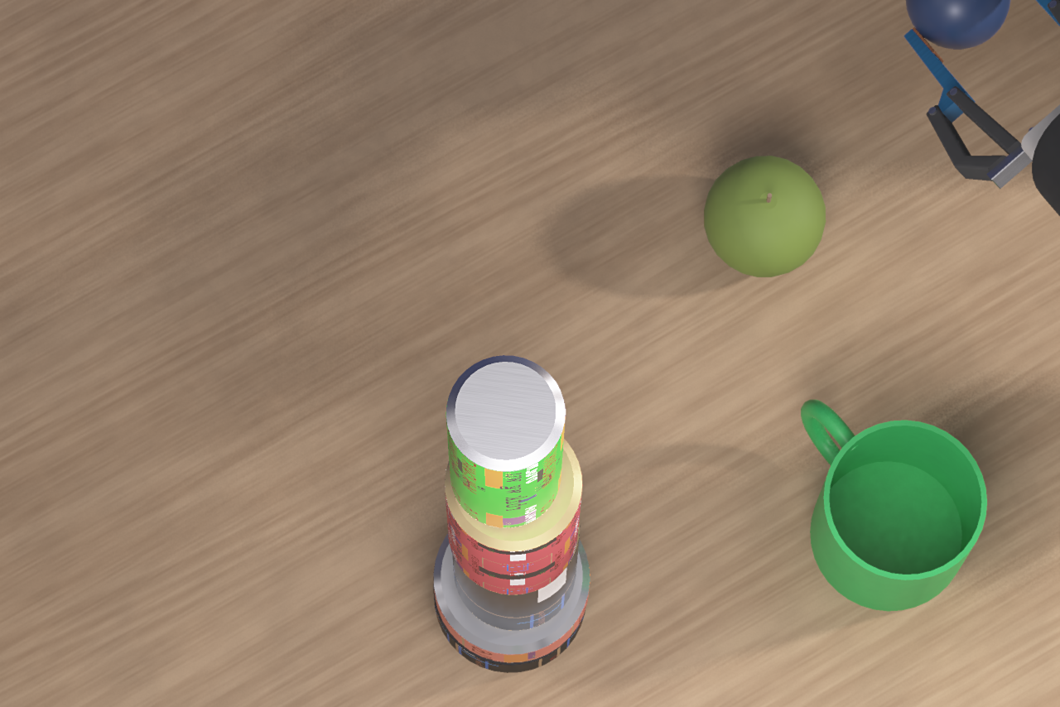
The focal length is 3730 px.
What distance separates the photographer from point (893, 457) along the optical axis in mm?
2096

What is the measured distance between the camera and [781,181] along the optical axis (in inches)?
82.16

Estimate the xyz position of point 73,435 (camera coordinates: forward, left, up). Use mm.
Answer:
(2112, 258, -47)

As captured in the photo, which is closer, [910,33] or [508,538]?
[508,538]

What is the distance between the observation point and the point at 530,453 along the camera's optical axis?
1652mm

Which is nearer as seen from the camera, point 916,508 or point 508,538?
point 508,538

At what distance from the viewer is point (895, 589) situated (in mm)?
2028

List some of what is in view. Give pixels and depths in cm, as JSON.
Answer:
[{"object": "can", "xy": [505, 440], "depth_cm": 165.3}]

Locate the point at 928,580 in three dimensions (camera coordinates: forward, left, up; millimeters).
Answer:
(2012, -215, -123)

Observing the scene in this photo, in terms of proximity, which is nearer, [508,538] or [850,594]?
[508,538]

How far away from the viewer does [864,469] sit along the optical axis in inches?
82.90

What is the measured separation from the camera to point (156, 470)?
210.7cm

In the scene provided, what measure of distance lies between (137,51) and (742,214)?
0.37 m

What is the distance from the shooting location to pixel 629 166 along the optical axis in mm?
2153

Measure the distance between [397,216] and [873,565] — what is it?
338mm

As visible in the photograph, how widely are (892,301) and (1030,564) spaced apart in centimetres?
17.0

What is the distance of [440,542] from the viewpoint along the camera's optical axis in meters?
2.10

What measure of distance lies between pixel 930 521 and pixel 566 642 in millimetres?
219
